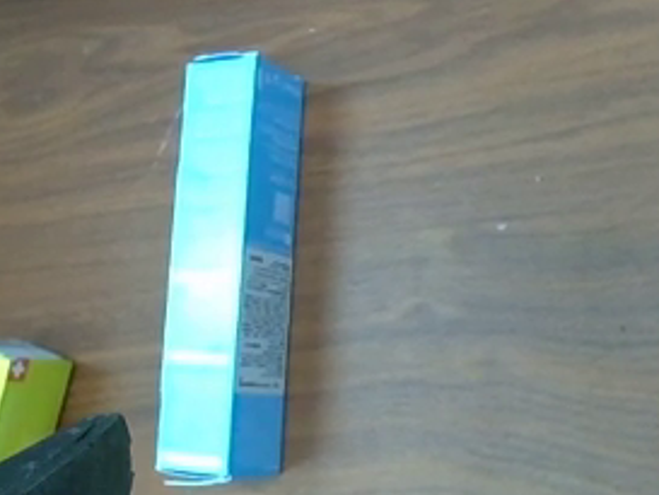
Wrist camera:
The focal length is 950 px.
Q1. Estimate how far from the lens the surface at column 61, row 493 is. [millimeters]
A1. Approximately 122 millimeters.

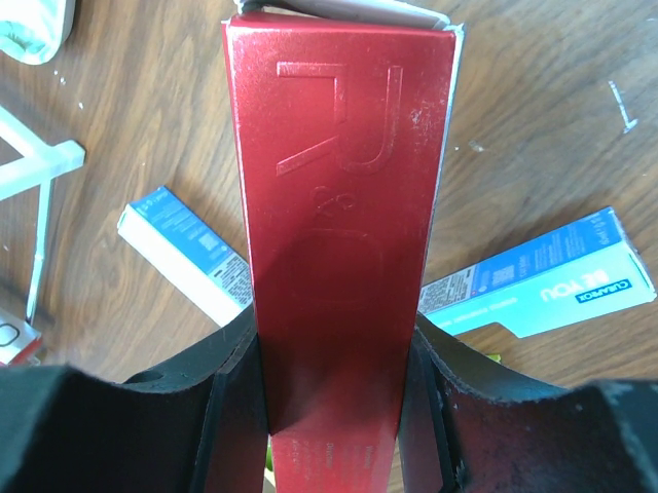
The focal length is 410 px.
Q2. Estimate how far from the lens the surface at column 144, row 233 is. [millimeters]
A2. Approximately 284 millimeters.

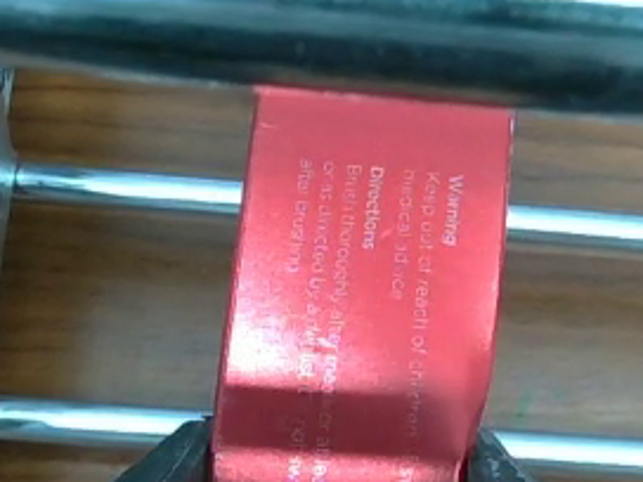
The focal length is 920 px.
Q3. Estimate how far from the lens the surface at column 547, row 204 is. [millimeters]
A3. Approximately 247 millimeters.

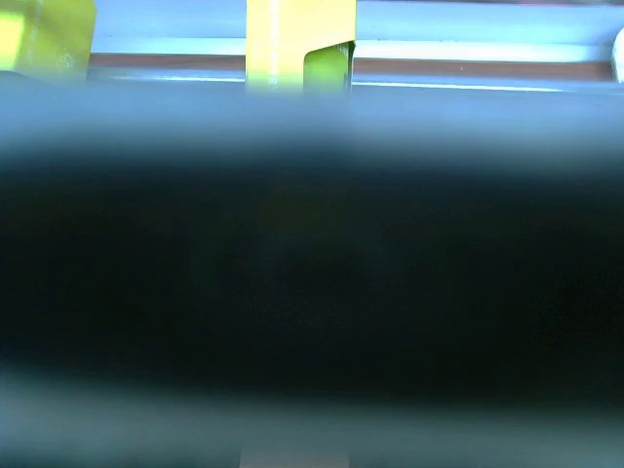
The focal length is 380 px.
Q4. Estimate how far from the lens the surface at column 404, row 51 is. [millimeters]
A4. Approximately 411 millimeters.

